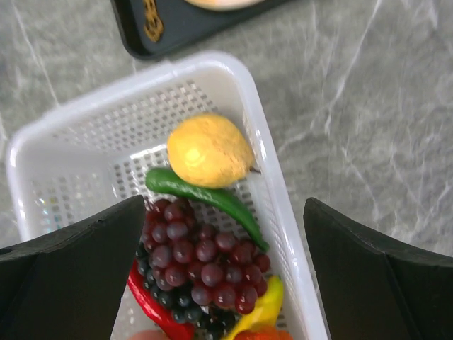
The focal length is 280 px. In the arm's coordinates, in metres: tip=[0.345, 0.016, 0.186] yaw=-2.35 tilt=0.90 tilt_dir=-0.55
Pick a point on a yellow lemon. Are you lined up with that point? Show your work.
Yellow lemon: at (209, 152)
Going straight down, the gripper lands at: (262, 186)
Gap right in the picture ≈ -0.042 m
Gap up in the picture ≈ 0.031 m
Picture right, in the arm's axes = (cos(yaw), sin(yaw)) = (cos(-2.35), sin(-2.35)) = (-0.703, -0.711)
Picture up, in the arm's axes = (-sin(yaw), cos(yaw)) = (0.711, -0.703)
Move = gap right × picture right + gap up × picture up = -0.042 × (-0.703, -0.711) + 0.031 × (0.711, -0.703) = (0.052, 0.008) m
Goal = tip + move = (0.345, 0.016) + (0.052, 0.008) = (0.397, 0.024) m
Length of the move = √(0.052² + 0.008²) = 0.053 m
Lined up (within 0.02 m)? 0.053 ≥ 0.02, so no
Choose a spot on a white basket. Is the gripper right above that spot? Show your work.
White basket: at (82, 159)
Going straight down, the gripper lands at: (262, 186)
Gap right in the picture ≈ -0.216 m
Gap up in the picture ≈ 0.027 m
Picture right, in the arm's axes = (cos(yaw), sin(yaw)) = (cos(-2.35), sin(-2.35)) = (-0.703, -0.711)
Picture up, in the arm's axes = (-sin(yaw), cos(yaw)) = (0.711, -0.703)
Move = gap right × picture right + gap up × picture up = -0.216 × (-0.703, -0.711) + 0.027 × (0.711, -0.703) = (0.171, 0.135) m
Goal = tip + move = (0.345, 0.016) + (0.171, 0.135) = (0.516, 0.151) m
Length of the move = √(0.171² + 0.135²) = 0.218 m
Lined up (within 0.02 m)? 0.218 ≥ 0.02, so no
